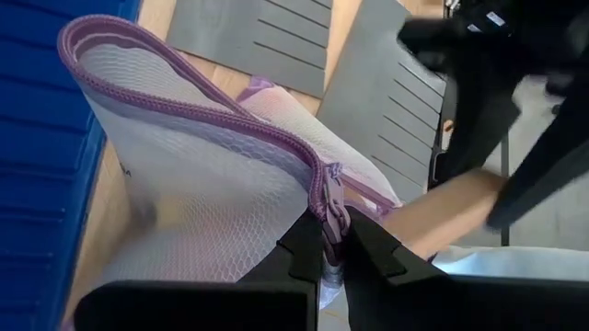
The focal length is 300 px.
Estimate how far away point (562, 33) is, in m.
0.134
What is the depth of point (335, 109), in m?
0.380
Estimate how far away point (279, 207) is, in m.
0.138
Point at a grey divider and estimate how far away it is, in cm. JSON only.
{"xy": [262, 37], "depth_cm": 35.2}
